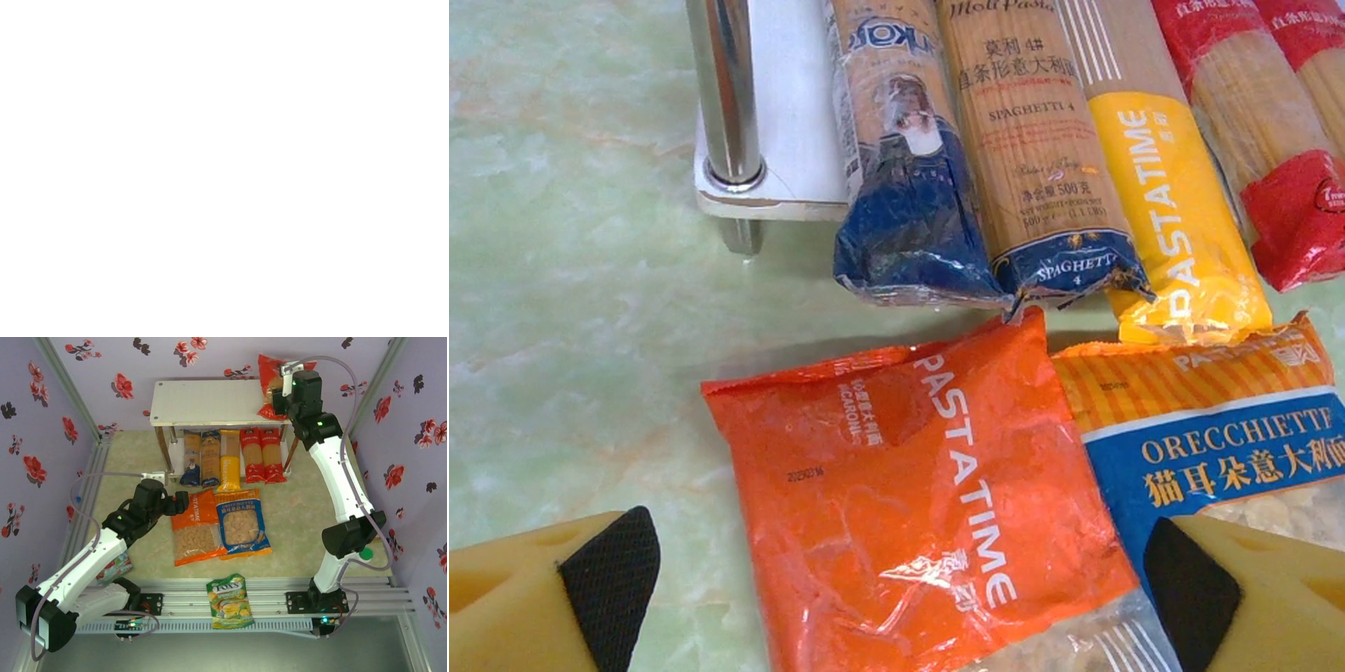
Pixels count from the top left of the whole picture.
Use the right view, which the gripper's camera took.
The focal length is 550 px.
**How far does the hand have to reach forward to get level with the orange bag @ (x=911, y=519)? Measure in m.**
Still 0.099 metres.

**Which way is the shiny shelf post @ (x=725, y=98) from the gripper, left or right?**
Left, no doubt.

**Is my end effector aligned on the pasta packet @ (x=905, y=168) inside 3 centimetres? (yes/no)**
yes

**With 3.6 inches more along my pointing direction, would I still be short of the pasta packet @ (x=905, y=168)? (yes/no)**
yes

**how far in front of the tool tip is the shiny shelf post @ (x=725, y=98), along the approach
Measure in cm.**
About 17.8 centimetres along the axis.

